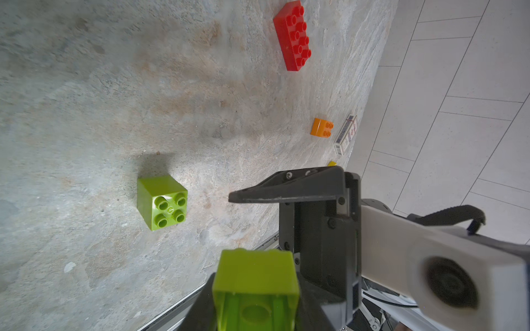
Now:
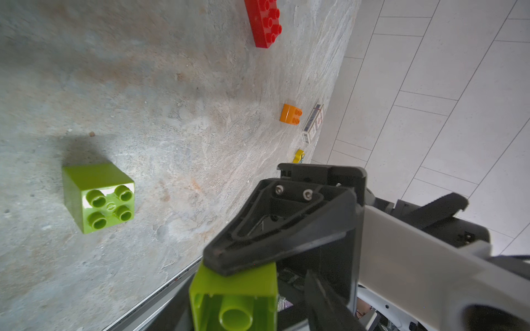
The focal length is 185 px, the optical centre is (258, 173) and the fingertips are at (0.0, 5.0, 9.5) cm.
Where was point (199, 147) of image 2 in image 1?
[236, 161]
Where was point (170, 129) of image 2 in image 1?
[213, 146]
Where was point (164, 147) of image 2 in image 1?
[208, 162]
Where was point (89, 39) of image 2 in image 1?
[161, 84]
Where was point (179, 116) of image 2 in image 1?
[221, 135]
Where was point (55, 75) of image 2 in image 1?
[138, 111]
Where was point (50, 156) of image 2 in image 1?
[130, 170]
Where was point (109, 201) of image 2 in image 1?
[169, 205]
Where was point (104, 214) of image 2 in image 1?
[165, 216]
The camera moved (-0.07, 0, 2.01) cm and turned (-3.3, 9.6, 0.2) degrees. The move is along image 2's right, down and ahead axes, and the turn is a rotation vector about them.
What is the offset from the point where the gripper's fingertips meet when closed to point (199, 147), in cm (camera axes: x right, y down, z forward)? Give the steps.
Same point in image 1: (236, 161)
Lens distortion: small
Without the rotation = (236, 161) rotated by (3.3, -9.6, -0.2) degrees = (203, 150)
Parallax in x = 203 - 199 = 4 px, too small to triangulate
Depth ≈ 22.2 cm
Right of the camera = (x - centre x) × depth / focal length = (199 - 258) × 22.2 / 185 = -7.1 cm
Down from the camera = (y - centre y) × depth / focal length = (147 - 173) × 22.2 / 185 = -3.1 cm
Offset = (right, down, depth) - fingertips = (-7.1, -3.1, 22.2) - (0.0, 5.0, 9.5) = (-7.1, -8.1, 12.7) cm
Between the fingers? no
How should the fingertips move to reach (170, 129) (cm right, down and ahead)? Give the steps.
Same point in image 1: (213, 146)
Lens distortion: small
Without the rotation = (213, 146) rotated by (3.3, -9.6, -0.2) degrees = (178, 133)
Parallax in x = 178 - 170 = 8 px, too small to triangulate
Depth ≈ 18.3 cm
Right of the camera ≈ -8.6 cm
Down from the camera ≈ -4.1 cm
Offset = (right, down, depth) - fingertips = (-8.6, -4.1, 18.3) - (0.0, 5.0, 9.5) = (-8.6, -9.1, 8.8) cm
Between the fingers? no
